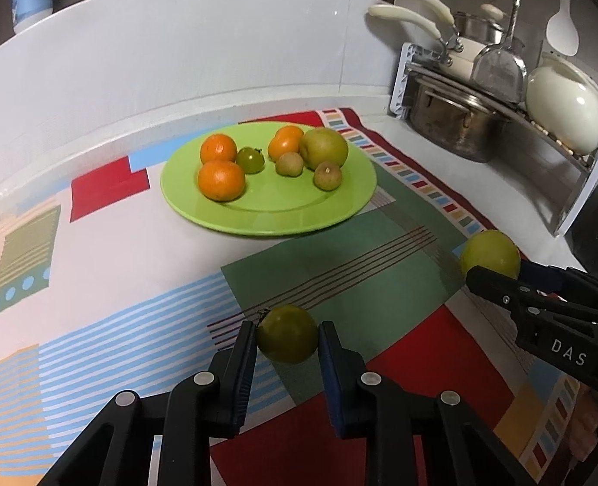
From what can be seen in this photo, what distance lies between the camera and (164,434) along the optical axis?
47 mm

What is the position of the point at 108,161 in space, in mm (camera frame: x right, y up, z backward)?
(-245, 112, -271)

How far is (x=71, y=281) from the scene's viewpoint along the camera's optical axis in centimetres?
16.3

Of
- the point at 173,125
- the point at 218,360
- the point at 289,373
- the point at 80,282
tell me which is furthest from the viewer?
the point at 173,125

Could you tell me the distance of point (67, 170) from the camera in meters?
0.239

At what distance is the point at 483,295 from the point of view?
139 mm

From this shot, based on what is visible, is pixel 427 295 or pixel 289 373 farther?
pixel 427 295

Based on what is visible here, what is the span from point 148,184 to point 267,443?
0.904ft

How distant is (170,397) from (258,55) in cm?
39.9

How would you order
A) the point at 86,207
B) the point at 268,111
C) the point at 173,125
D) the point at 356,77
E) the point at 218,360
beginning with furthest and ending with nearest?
the point at 356,77 > the point at 268,111 > the point at 173,125 > the point at 86,207 > the point at 218,360

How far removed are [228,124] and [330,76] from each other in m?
0.200

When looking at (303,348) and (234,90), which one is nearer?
(303,348)

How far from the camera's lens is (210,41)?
0.851 ft

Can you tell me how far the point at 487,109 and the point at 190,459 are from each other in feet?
1.664

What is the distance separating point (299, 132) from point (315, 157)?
5.8 centimetres

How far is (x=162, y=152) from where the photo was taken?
0.295 metres

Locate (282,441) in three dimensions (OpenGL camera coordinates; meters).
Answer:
(-0.007, -0.103, -0.111)

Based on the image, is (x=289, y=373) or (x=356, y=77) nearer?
(x=289, y=373)

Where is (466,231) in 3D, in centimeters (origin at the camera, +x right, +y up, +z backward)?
(18.0, 1.5, -24.5)

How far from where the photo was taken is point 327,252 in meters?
0.207

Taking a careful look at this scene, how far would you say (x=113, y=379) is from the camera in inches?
4.67

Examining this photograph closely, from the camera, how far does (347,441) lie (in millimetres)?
112

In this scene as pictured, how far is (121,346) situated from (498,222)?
1.325 feet
